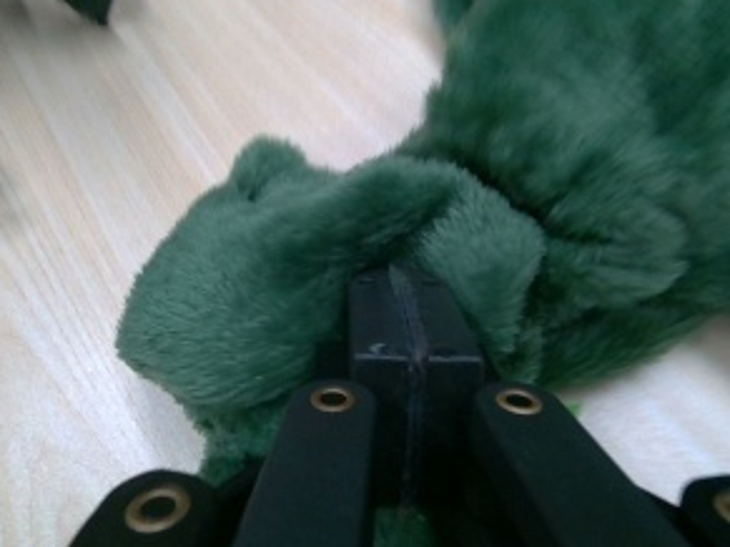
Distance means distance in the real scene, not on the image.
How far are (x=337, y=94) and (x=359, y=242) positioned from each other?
8.7 cm

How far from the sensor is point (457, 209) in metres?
0.095

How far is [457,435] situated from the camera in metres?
0.078

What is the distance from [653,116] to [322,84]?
0.317 feet

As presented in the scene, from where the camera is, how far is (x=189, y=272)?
0.313ft

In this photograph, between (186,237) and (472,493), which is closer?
(472,493)

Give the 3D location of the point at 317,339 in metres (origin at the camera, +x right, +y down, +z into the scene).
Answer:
(-0.008, 0.011, 0.093)

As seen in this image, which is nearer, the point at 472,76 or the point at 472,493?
the point at 472,493

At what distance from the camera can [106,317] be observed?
0.141 meters

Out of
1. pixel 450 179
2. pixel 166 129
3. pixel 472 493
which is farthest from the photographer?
pixel 166 129

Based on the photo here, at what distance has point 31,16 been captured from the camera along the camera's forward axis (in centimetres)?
20.2

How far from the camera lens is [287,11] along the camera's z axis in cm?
18.7

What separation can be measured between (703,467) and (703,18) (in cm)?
8.8

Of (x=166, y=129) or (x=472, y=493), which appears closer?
(x=472, y=493)

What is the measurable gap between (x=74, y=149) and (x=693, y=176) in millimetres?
169

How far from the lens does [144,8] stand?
197 mm

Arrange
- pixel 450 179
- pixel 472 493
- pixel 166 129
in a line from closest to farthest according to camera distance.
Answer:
pixel 472 493, pixel 450 179, pixel 166 129

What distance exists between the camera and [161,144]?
16.6cm

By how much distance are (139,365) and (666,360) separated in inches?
4.21

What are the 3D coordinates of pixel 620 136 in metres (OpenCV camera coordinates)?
(0.050, -0.027, 0.109)

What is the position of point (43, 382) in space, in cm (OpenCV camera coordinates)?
(-8.2, 2.8, 13.5)

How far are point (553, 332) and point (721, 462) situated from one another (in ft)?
0.164

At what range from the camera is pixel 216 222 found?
4.08 inches
